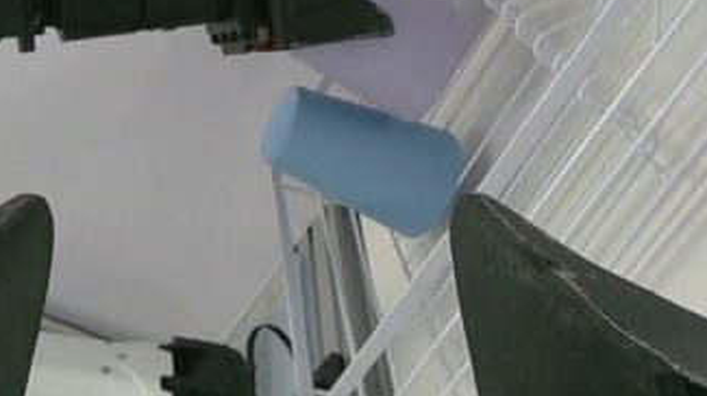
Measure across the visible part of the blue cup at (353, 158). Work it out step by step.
True span ≈ 14.4 cm
Opposite edges: (266, 129), (454, 192)
Apparent span = √((454 - 266)² + (192 - 129)²) = 198 px
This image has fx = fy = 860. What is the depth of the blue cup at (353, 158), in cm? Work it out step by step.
Distance = focal length · true span / apparent span = 860 · 14.4 / 198 = 62.5 cm
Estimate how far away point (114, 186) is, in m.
0.889
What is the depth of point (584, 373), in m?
0.090
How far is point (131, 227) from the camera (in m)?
0.913
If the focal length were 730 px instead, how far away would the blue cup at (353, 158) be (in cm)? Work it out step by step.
Distance = focal length · true span / apparent span = 730 · 14.4 / 198 = 53.1 cm
